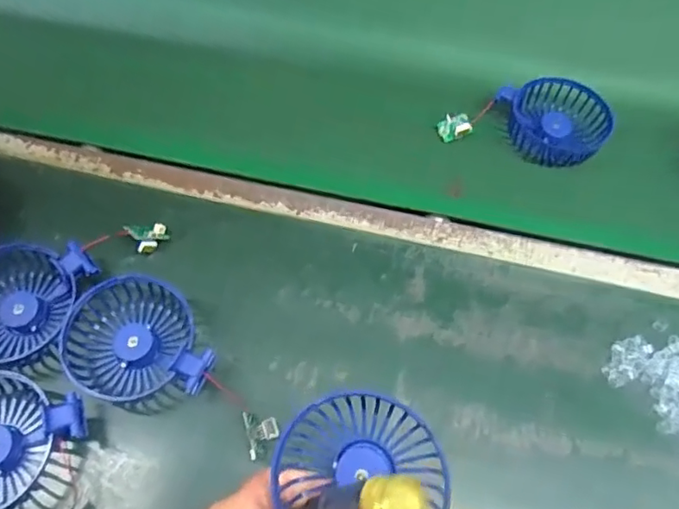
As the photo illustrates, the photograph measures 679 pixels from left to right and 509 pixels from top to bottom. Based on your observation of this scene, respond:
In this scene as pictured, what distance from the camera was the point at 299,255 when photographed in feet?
1.45

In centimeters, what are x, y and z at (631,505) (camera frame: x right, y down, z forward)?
(18.9, 16.4, 36.8)

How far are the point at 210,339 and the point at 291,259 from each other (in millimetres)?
89

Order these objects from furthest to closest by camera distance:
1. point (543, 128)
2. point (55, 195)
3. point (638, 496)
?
point (543, 128) > point (55, 195) > point (638, 496)

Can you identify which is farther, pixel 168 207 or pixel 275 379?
pixel 168 207

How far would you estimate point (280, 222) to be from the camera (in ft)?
1.50

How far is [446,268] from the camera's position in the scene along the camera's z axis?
1.458 feet

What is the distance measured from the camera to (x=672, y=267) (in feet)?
1.53

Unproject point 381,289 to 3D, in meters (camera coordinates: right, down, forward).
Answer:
(0.033, 0.027, 0.432)

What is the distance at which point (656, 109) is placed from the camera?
1.899 ft

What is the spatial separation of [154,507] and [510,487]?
23.4 centimetres

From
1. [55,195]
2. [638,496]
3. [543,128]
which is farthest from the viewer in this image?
[543,128]

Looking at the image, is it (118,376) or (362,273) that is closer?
(118,376)

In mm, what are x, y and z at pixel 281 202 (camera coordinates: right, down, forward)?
(-50, -45, 471)

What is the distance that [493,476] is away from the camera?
0.37 metres

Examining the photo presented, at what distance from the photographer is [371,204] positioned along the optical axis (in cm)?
48.2

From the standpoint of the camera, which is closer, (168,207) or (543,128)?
(168,207)

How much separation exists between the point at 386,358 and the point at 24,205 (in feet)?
1.00

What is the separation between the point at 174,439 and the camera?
0.37 meters

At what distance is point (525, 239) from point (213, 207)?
0.26m

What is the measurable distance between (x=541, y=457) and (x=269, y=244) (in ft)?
0.82

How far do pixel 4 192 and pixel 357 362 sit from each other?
299mm

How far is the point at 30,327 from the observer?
388 millimetres
